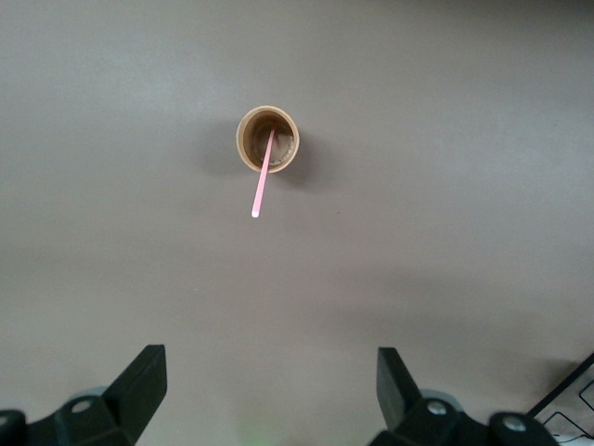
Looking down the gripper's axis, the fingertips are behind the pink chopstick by 34.5 cm.
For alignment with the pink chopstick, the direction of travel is left.
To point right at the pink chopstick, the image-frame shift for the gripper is up.
